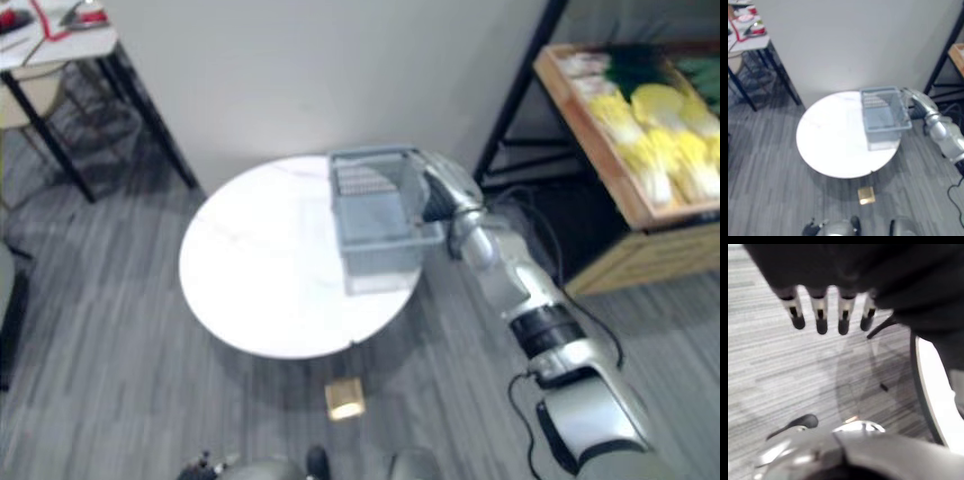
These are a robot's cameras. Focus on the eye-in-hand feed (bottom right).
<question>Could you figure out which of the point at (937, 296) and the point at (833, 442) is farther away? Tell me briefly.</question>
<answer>Farther: the point at (833, 442)</answer>
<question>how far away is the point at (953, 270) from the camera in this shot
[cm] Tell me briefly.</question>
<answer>Looks like 5.2 centimetres.</answer>
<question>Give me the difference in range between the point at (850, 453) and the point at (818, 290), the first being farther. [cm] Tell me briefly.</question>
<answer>4.5 centimetres more distance.</answer>
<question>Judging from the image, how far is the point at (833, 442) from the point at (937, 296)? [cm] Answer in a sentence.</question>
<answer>The distance is about 14.6 centimetres.</answer>
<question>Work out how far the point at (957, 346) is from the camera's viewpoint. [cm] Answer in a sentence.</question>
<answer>The depth is 8.2 centimetres.</answer>
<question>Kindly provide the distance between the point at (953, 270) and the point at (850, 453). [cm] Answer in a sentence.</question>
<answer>It comes to 14.2 centimetres.</answer>
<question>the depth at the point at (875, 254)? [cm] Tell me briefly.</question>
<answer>Depth: 5.7 centimetres.</answer>
